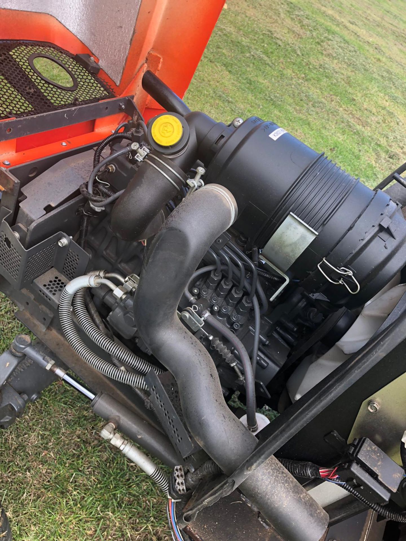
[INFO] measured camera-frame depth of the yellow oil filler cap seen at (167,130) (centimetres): 96.4
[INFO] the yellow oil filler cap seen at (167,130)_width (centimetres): 5.2
